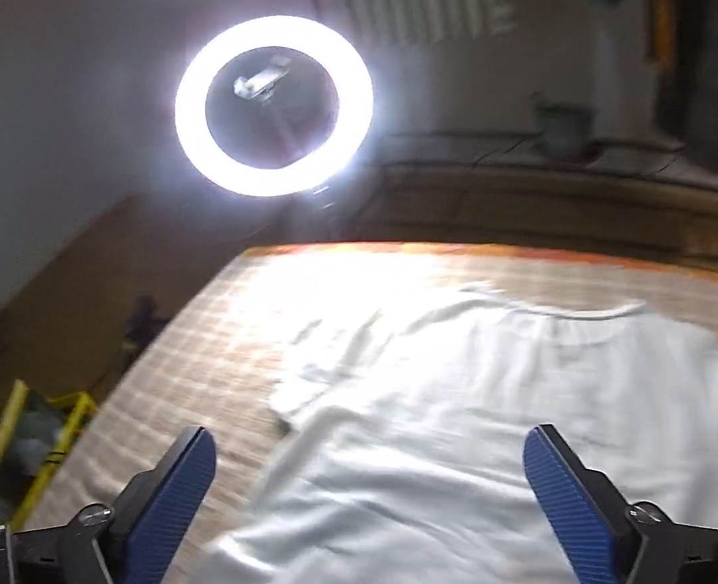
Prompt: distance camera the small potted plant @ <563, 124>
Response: 31.4 inches

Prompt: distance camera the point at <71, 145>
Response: 71.9 inches

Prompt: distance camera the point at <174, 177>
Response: 85.9 inches

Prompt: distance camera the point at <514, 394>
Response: 12.9 inches

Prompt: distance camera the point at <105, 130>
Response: 77.9 inches

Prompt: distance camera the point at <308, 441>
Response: 13.3 inches

